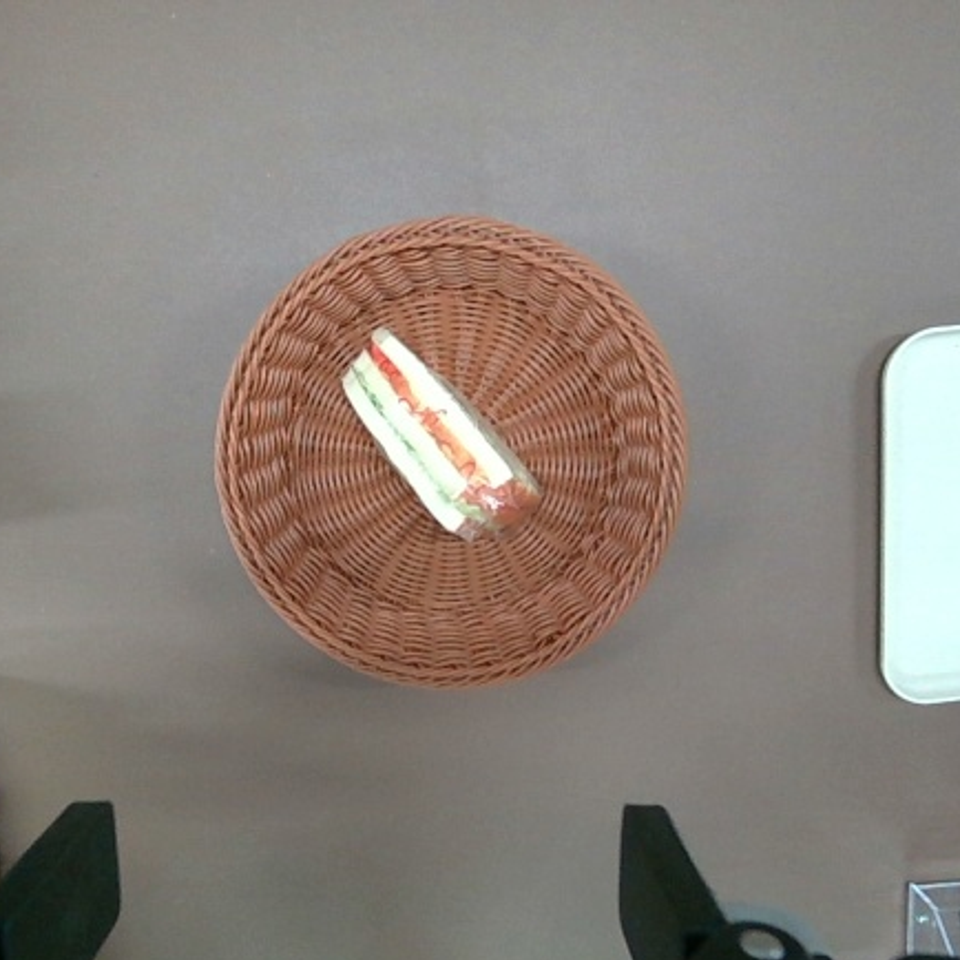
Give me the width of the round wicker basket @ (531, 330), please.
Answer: 11.4 inches
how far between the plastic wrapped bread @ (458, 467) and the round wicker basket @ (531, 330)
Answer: 5.5 inches
